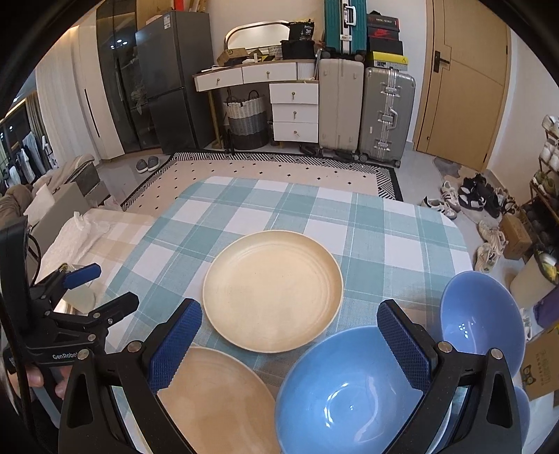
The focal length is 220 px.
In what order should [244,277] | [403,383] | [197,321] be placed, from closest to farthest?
[197,321]
[403,383]
[244,277]

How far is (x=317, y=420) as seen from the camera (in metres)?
0.181

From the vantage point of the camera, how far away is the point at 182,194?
1.700 feet

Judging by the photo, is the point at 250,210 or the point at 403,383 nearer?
the point at 403,383

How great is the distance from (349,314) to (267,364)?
13.7 cm

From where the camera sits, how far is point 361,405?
19.6cm

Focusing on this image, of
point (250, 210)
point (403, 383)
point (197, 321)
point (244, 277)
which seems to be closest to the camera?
point (197, 321)

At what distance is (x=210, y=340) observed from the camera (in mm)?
276

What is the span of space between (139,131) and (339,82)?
233.7 cm

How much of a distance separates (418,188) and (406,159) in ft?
1.605

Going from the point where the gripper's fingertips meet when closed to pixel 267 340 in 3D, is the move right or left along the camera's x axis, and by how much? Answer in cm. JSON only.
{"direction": "left", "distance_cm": 3.2}

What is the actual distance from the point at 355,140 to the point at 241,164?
0.925 meters

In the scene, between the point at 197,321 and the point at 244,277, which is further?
the point at 244,277

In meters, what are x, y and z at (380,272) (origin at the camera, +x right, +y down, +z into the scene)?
(0.154, 0.053, 0.338)

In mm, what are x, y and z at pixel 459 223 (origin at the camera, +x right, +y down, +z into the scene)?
(1110, -119, 1079)

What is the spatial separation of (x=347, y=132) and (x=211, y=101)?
4.186 feet

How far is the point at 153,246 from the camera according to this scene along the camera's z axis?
40.1 cm

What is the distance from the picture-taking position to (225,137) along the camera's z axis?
6.353ft

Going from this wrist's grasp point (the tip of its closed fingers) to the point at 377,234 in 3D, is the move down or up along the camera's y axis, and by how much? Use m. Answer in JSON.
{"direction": "up", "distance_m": 0.050}

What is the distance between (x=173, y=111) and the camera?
1.543 meters

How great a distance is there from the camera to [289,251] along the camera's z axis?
0.376 m

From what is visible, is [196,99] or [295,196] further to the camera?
[196,99]

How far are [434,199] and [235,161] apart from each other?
5.036 feet

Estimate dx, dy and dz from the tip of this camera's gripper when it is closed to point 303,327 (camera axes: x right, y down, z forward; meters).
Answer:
(0.017, 0.084, 0.153)

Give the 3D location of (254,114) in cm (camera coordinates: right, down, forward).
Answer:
(-30.3, -108.4, 157.1)

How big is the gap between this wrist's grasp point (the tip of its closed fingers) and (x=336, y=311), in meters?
0.170

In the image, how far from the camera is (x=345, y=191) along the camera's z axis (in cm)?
49.6
